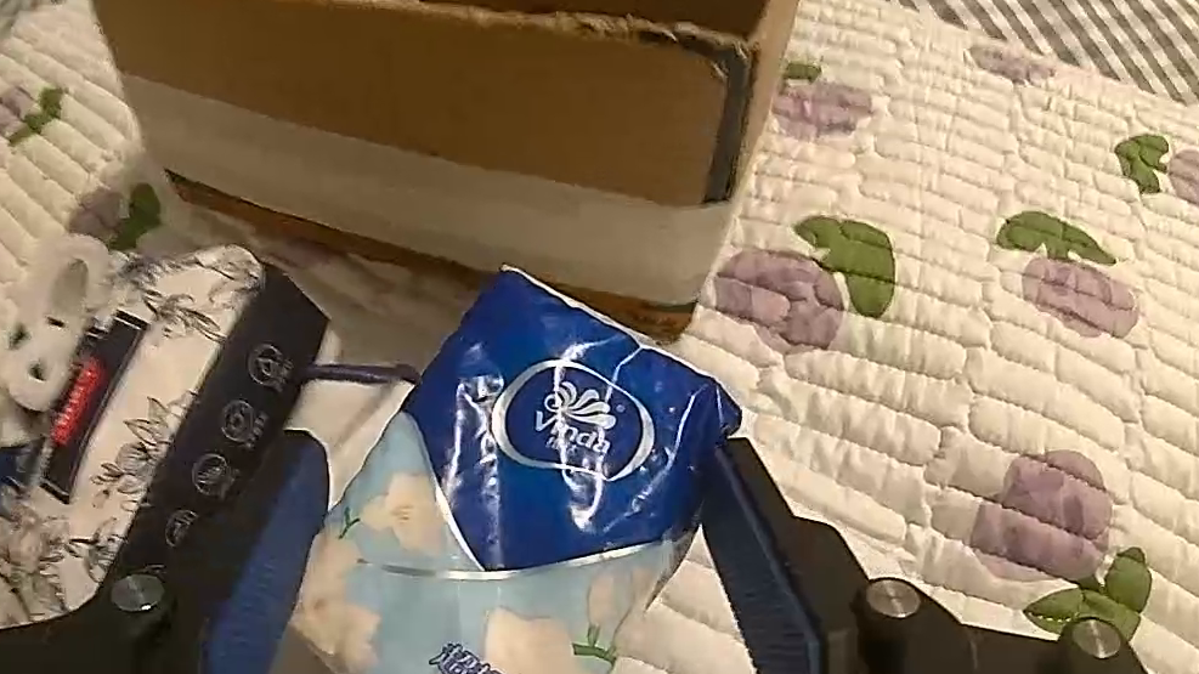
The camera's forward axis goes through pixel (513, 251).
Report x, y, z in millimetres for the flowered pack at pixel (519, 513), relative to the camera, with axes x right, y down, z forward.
(1, 39, 107)
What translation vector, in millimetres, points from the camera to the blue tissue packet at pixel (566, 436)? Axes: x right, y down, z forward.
(8, 28, 113)
